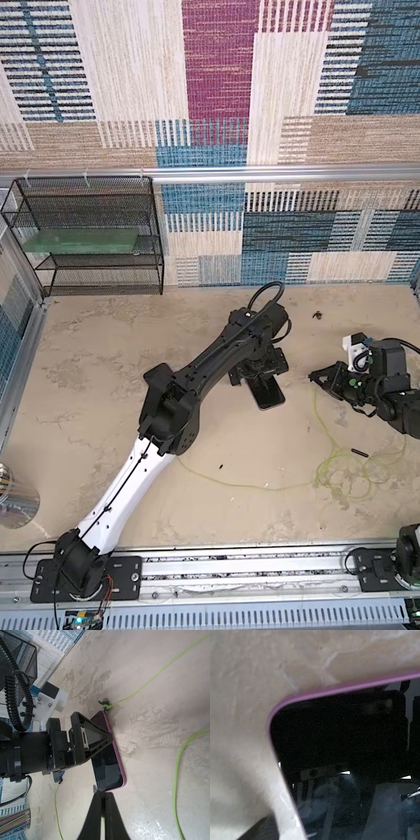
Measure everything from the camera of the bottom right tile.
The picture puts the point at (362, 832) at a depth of 9.3cm.
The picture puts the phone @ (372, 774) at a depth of 8.0cm.
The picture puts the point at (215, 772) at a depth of 8.9cm.
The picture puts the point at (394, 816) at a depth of 8.8cm.
